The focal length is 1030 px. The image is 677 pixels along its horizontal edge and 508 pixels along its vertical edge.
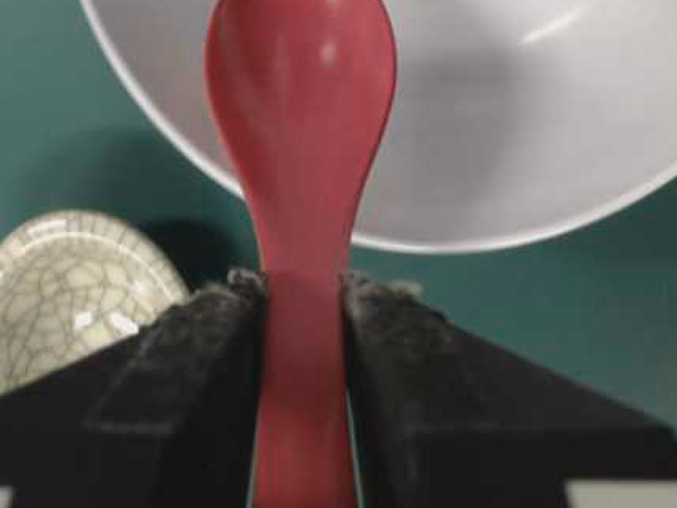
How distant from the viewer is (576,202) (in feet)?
0.697

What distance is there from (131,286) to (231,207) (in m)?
0.036

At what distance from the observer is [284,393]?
152mm

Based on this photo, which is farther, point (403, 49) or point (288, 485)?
point (403, 49)

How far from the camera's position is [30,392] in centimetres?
9.6

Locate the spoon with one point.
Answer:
(300, 73)

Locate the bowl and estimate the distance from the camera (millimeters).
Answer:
(581, 103), 239 millimeters

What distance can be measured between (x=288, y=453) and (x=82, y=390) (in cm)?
5.4

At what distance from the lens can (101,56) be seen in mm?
292

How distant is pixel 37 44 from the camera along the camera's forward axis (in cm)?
29.5

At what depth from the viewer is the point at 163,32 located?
23.6cm

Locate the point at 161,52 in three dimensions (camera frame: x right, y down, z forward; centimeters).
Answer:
(-4.0, -4.6, 23.3)

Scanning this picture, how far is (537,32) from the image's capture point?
258 millimetres

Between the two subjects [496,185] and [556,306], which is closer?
[496,185]

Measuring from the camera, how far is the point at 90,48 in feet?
0.959

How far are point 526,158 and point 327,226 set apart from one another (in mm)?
85

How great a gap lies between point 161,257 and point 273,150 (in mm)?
109

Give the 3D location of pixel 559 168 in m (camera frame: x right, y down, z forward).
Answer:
(0.049, -0.019, 0.227)

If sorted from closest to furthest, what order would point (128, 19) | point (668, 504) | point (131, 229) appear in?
point (668, 504), point (128, 19), point (131, 229)
